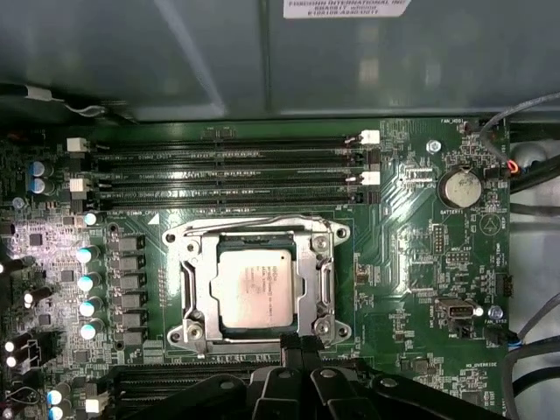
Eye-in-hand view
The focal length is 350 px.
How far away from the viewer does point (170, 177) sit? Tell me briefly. The camera depth at point (170, 177) is 18.8 centimeters.
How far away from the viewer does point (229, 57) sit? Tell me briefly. The camera depth at point (229, 57) is 11.2 centimeters.
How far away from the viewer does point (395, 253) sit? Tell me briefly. The camera depth at point (395, 253) is 19.4 centimeters.
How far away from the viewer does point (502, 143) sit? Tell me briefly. The camera depth at point (502, 143) is 19.2 centimeters.
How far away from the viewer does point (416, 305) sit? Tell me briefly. The camera depth at point (416, 305) is 19.5 centimeters.
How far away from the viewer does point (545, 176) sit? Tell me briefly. The camera depth at point (545, 176) is 20.0 centimeters.
